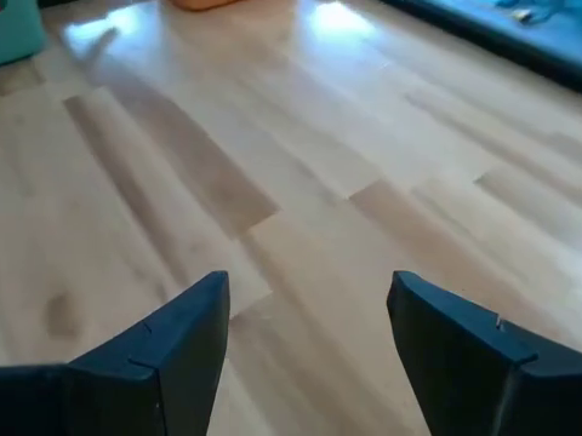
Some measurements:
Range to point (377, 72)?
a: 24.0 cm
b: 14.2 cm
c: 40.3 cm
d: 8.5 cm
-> c
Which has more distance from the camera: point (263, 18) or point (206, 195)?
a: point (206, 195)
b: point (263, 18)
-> b
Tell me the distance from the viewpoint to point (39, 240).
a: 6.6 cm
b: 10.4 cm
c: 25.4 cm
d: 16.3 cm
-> c
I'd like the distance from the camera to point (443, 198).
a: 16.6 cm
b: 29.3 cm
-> b
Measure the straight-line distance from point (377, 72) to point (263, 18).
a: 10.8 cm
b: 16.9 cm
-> b
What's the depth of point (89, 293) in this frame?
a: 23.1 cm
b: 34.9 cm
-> a
